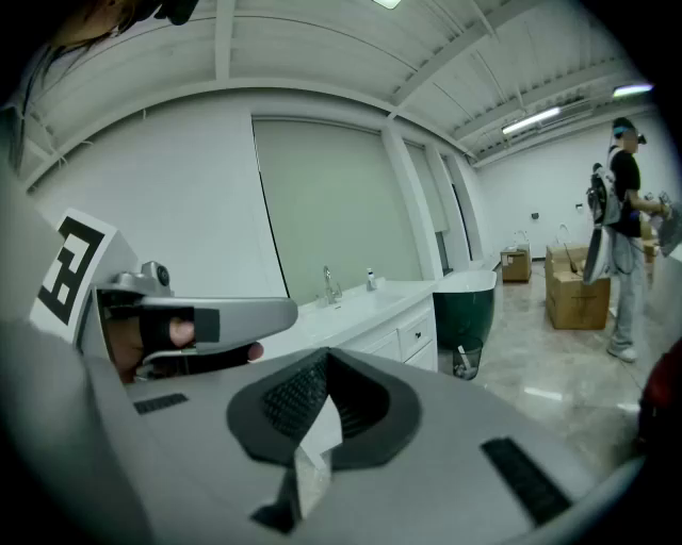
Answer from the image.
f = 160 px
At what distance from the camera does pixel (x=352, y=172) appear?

That's 138.9 cm.

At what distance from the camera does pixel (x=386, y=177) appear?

That's 157.6 cm.

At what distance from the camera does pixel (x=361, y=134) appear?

That's 148.6 cm.

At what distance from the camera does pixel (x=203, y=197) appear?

That's 76.5 cm.

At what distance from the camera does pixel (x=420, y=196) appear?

That's 159.0 cm.

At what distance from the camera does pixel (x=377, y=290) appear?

That's 110.3 cm.

